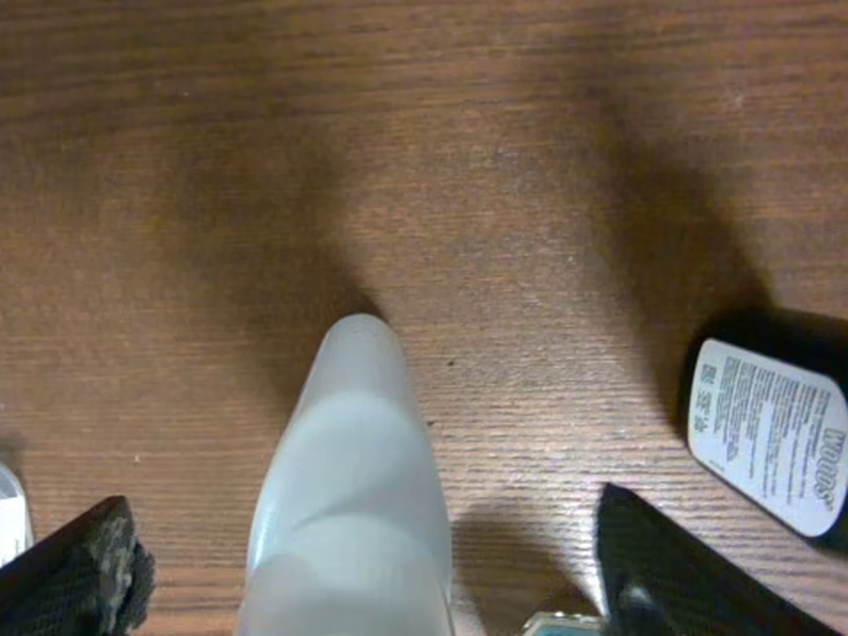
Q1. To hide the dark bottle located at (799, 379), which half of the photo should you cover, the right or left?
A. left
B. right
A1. B

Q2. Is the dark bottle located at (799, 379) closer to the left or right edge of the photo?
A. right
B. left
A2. A

